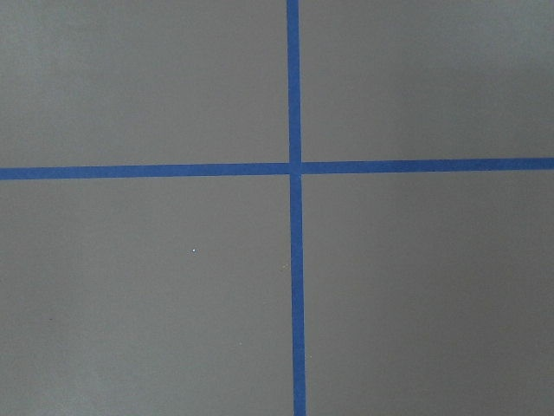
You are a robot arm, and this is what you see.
### Looking at this photo, what's the depth of the spot at pixel (228, 235)? [cm] Use a full sentence.
From the lens, the spot at pixel (228, 235) is about 33.9 cm away.

### Looking at this photo, what's the depth of the spot at pixel (528, 231)? [cm] Use a full sentence.
From the lens, the spot at pixel (528, 231) is about 33.4 cm away.

### Looking at this photo, what's the depth of the spot at pixel (420, 120)? [cm] Use a full sentence.
From the lens, the spot at pixel (420, 120) is about 33.7 cm away.

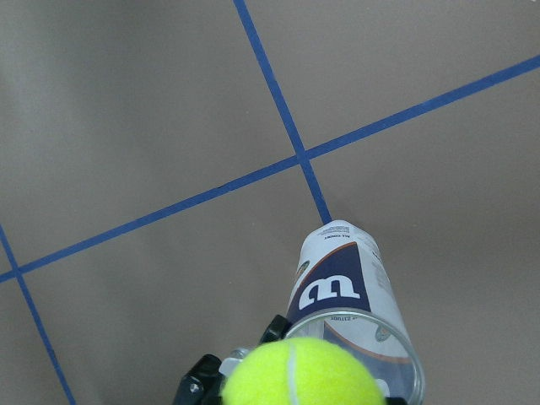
### Looking at this photo, what's the depth of the spot at pixel (32, 211)? [cm] Use a full sentence.
From the lens, the spot at pixel (32, 211) is about 48.1 cm away.

### Looking at this photo, what's the depth of the spot at pixel (469, 191)? [cm] Use a full sentence.
From the lens, the spot at pixel (469, 191) is about 36.2 cm away.

### Looking at this photo, what's the depth of the spot at pixel (170, 102)? [cm] Use a full sentence.
From the lens, the spot at pixel (170, 102) is about 41.9 cm away.

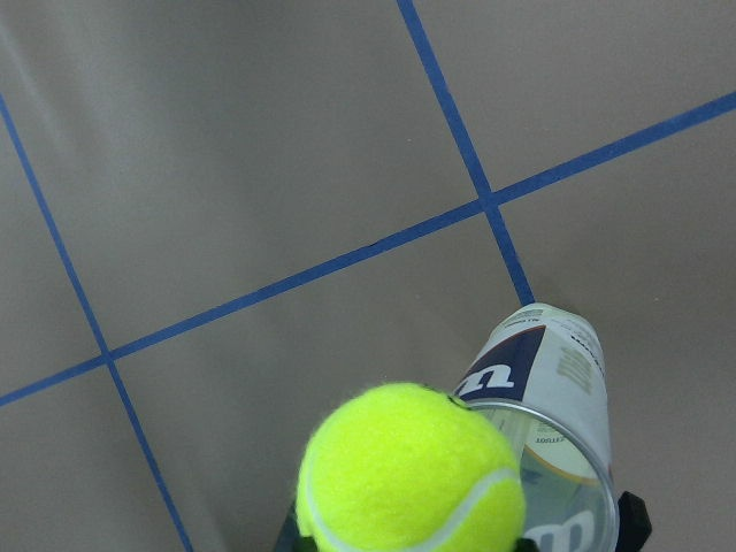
### Looking at this photo, what's the depth of the spot at pixel (33, 166)? [cm] Use a full sentence.
From the lens, the spot at pixel (33, 166) is about 51.5 cm away.

### Looking at this photo, what's the depth of the spot at pixel (547, 33)? [cm] Use a full sentence.
From the lens, the spot at pixel (547, 33) is about 34.6 cm away.

### Looking at this photo, what's the depth of the spot at pixel (603, 37)? [cm] Use a full sentence.
From the lens, the spot at pixel (603, 37) is about 33.6 cm away.

